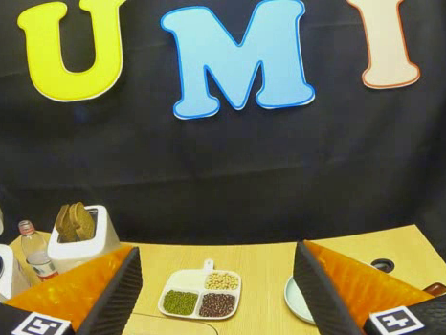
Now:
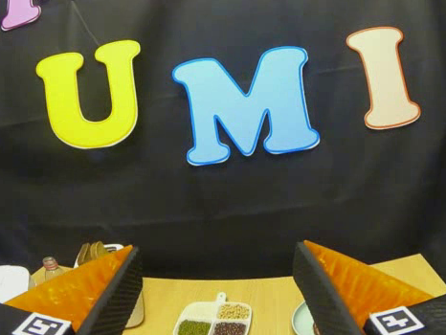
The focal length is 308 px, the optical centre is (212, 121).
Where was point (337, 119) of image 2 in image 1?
[333, 74]
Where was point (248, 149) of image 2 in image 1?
[239, 103]
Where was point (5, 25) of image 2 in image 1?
out of view
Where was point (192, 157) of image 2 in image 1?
[180, 110]
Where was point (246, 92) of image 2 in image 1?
[239, 42]
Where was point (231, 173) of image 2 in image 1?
[220, 128]
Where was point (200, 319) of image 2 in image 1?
[186, 289]
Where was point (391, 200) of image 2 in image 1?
[387, 165]
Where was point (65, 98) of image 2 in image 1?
[47, 48]
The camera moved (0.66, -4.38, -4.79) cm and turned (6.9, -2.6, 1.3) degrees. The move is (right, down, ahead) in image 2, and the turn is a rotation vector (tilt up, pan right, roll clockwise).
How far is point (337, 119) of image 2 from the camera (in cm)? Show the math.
Match in image 1: (333, 74)
Lens distortion: too large to triangulate
Estimated depth ~ 77.4 cm
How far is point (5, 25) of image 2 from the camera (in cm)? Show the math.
Match in image 1: out of view, so can't triangulate
Estimated depth ~ 82.7 cm
